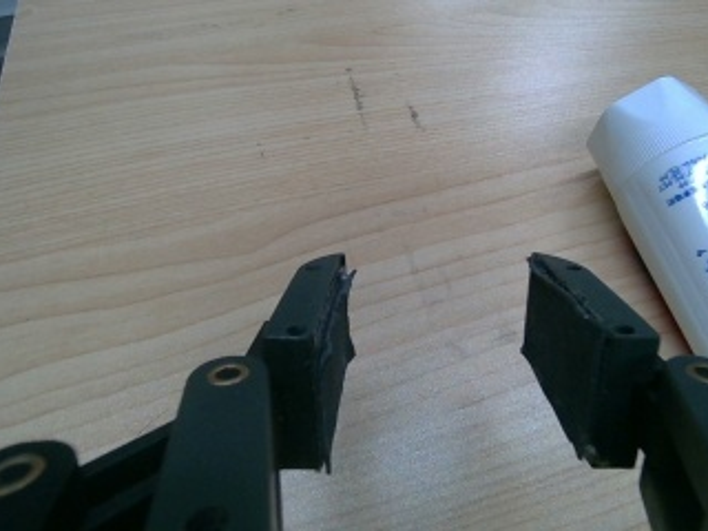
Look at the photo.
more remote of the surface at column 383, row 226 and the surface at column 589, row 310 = The surface at column 383, row 226
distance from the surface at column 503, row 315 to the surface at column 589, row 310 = 70 mm
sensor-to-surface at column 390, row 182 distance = 178 mm
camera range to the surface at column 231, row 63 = 225 mm
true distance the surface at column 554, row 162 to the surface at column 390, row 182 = 64 mm
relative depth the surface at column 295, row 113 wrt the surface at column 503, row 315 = 57 mm
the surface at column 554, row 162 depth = 179 mm
